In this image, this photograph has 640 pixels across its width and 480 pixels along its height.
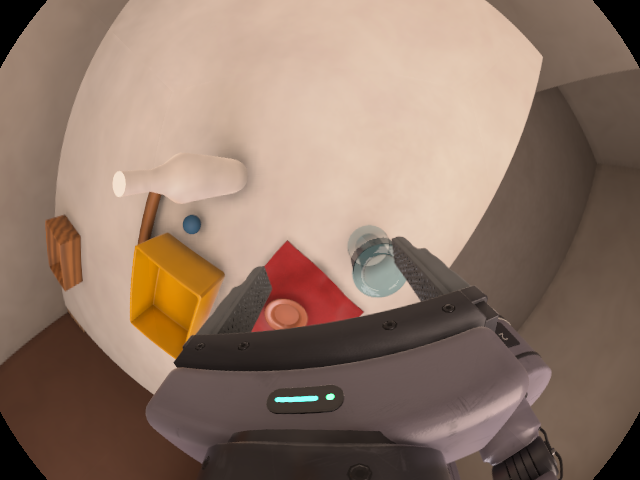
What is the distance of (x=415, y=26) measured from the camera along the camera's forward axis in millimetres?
299

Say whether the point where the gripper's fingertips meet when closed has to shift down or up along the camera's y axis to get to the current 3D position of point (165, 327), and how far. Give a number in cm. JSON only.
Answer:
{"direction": "down", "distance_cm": 23.7}

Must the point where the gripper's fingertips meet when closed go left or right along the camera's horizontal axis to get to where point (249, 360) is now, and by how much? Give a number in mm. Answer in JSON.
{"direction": "left", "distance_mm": 31}

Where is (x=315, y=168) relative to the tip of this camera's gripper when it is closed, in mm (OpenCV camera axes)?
(-17, -162, 229)

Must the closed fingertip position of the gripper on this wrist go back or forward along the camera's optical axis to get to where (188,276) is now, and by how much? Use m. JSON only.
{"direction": "forward", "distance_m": 0.210}

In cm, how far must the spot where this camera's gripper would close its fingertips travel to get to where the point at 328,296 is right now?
29.9

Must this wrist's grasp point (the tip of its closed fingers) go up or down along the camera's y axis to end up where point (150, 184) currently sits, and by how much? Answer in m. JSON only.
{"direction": "up", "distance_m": 0.082}

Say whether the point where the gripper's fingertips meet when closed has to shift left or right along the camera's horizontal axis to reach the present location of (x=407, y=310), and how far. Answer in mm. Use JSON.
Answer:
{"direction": "right", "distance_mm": 22}

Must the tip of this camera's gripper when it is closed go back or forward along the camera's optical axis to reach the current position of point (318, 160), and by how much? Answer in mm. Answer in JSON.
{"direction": "forward", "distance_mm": 225}

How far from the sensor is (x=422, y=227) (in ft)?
1.421

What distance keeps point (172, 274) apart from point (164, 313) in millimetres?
297

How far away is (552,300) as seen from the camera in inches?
44.42

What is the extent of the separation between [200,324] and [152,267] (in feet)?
0.651

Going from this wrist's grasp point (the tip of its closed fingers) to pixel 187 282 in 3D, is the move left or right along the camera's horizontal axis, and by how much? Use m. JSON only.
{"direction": "left", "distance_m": 0.274}

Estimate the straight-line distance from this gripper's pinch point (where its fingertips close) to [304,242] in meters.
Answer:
0.276

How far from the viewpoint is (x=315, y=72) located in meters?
0.356

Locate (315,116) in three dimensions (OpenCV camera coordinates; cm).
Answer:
(-0.9, -24.3, 38.4)

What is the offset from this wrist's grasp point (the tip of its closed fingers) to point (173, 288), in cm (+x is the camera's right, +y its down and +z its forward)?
(-41.7, 11.4, 32.2)

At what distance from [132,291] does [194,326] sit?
195 millimetres

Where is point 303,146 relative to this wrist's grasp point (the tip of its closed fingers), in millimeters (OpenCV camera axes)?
(-40, -205, 218)
